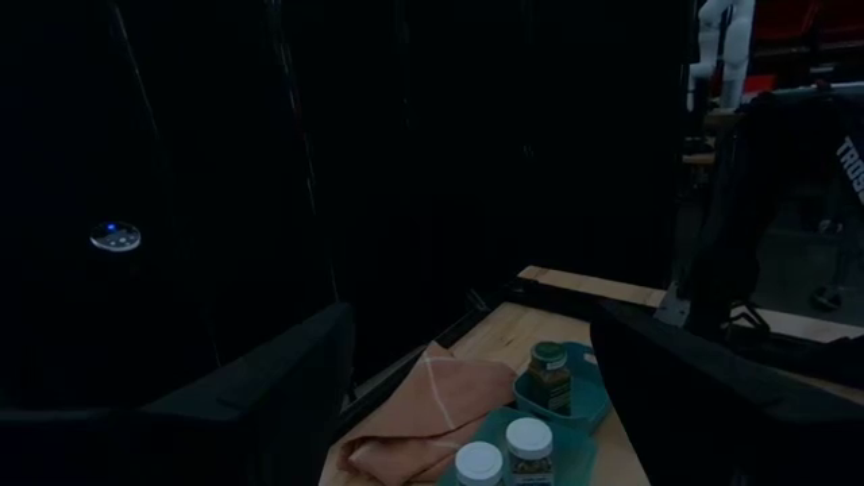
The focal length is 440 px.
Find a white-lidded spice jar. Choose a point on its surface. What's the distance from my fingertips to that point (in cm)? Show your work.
Where the fingertips would meet: at (475, 323), depth ≈ 11.0 cm
White-lidded spice jar: at (529, 432), depth ≈ 43.7 cm
Forward = object depth − fingertip depth = 43.7 − 11.0 = 32.7 cm
Right of the fingertips ≈ 8.5 cm
Down from the fingertips ≈ 16.7 cm
Straight-line distance = √(forward² + right² + down²) = √(32.7² + 8.5² + 16.7²) = 37.7 cm
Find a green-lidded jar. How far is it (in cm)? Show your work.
Location: (547, 369)
Edges: (532, 378), (570, 378)
Apparent size = 570 − 532 = 38 px
Physical size ≈ 4.8 cm
Distance = focal length × physical size ÷ apparent size = 440 × 4.8 ÷ 38 = 55.6 cm
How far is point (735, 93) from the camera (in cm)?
225.8
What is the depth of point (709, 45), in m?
2.233
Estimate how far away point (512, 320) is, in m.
0.849
